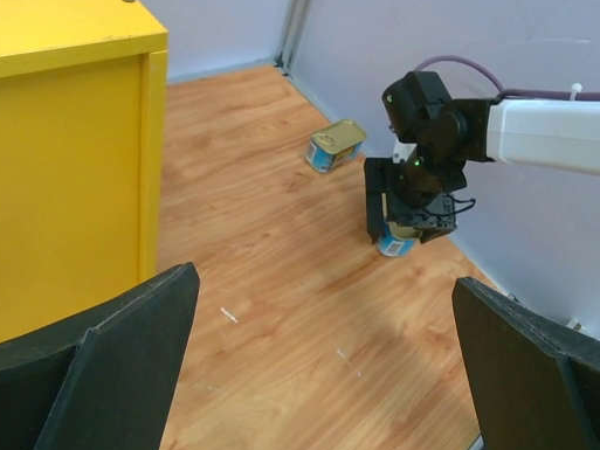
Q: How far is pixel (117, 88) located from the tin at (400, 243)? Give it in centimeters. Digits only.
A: 45.4
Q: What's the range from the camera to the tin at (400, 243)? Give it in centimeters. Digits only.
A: 64.4
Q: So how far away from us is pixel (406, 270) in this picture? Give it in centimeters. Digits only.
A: 66.8
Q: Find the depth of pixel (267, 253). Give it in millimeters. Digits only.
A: 622
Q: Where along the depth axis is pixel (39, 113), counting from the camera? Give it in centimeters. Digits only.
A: 26.2
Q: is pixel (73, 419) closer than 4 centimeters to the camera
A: nope
